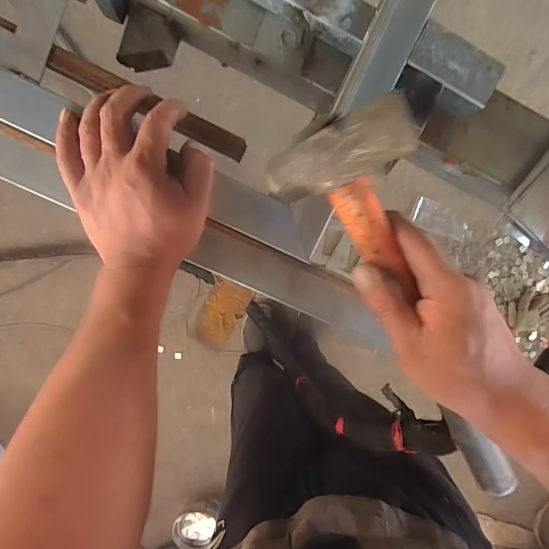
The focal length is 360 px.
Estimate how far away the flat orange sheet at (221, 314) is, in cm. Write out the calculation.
Opposite edges: (236, 284), (202, 344)
Actual span ≈ 8.8 cm
Apparent span = sqrt((236 - 202)^2 + (344 - 284)^2) = 69 px
Distance = focal length * actual span / apparent span = 360 * 8.8 / 69 = 45.9 cm
